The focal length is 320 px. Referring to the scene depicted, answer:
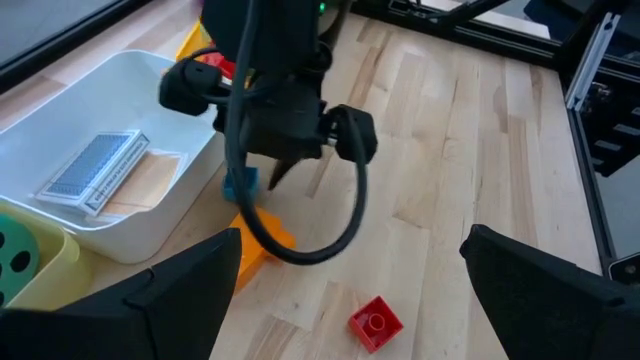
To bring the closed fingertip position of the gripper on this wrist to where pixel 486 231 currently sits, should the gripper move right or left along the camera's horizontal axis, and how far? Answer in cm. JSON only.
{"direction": "right", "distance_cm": 3.9}

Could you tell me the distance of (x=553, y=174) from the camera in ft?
1.388

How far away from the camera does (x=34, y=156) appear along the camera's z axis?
288 mm

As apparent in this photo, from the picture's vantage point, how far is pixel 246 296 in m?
0.286

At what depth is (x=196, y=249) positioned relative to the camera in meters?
0.087

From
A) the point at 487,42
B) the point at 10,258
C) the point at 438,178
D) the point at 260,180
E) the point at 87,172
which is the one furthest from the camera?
the point at 487,42

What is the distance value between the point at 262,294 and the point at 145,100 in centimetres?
26.8

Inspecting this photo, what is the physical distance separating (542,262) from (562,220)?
382 millimetres

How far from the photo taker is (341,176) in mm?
379

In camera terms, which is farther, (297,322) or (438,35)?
(438,35)

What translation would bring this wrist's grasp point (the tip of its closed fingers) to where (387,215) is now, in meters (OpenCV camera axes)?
(0.060, 0.017, 0.245)

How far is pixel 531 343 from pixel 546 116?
1.756ft

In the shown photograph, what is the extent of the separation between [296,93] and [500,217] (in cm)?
28.2

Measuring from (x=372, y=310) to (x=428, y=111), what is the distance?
308 mm

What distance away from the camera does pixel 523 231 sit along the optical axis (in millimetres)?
362

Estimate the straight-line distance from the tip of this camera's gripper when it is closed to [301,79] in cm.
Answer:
16.7

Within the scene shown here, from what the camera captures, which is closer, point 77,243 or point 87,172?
point 77,243

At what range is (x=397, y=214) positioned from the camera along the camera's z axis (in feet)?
1.169

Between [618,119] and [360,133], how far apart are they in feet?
2.010

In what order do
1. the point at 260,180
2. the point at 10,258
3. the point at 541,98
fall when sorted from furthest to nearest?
the point at 541,98 > the point at 260,180 > the point at 10,258

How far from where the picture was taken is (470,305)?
0.997ft

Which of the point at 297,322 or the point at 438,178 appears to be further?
the point at 438,178

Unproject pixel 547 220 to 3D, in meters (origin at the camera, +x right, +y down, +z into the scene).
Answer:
(0.263, 0.044, 0.376)

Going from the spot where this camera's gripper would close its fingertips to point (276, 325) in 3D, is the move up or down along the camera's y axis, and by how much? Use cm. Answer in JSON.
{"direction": "down", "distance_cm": 10.2}

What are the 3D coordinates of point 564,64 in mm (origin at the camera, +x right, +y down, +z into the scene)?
(429, -211, 569)

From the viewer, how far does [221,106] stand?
26.6 cm

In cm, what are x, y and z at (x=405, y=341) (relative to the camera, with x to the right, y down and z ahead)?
(7.1, 13.7, 27.8)
